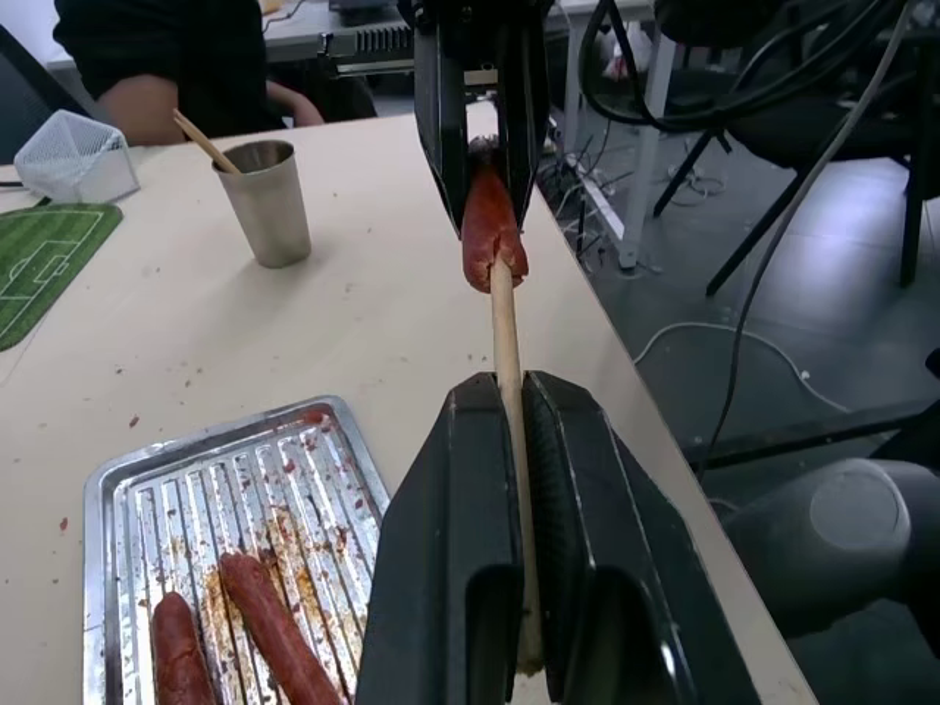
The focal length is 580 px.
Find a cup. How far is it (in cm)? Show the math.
Position in the image: (268, 200)
Edge pixels: (250, 143), (277, 268)
Size in the image = √((277 − 250)² + (268 − 143)²) = 128 px
Actual size ≈ 10.2 cm
Depth = focal length × actual size ÷ size in the image = 580 × 10.2 ÷ 128 = 46.2 cm
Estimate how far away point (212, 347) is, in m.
0.41
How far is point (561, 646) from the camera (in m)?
0.06
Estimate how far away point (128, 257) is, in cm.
51.6
